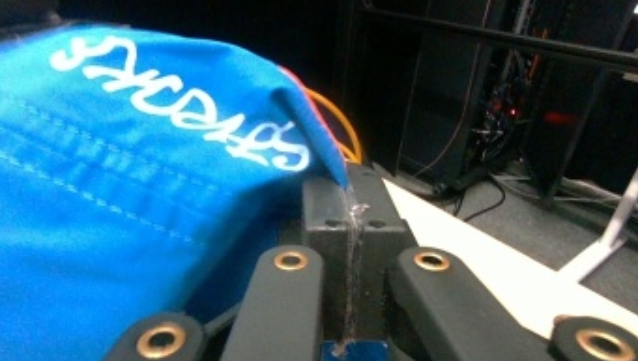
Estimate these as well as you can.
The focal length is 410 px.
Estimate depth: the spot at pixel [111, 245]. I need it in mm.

The depth is 95 millimetres.

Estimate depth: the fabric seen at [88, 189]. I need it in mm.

The depth is 104 millimetres.

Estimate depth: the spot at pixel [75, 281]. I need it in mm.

The depth is 88 millimetres.

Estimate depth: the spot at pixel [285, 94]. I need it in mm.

The depth is 101 millimetres.

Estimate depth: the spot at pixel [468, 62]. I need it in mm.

The depth is 1473 millimetres.

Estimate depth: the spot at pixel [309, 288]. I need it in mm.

The depth is 66 millimetres.

